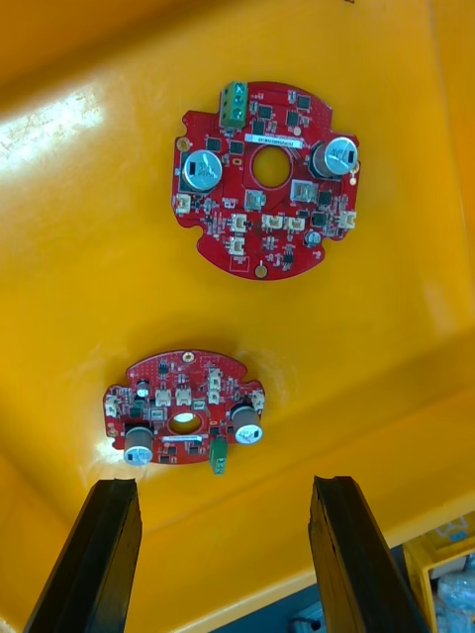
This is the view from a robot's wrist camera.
How much jaw opening does the circuit board located at x=215, y=179 require? Tell me briefly.
Around 9.1 centimetres across.
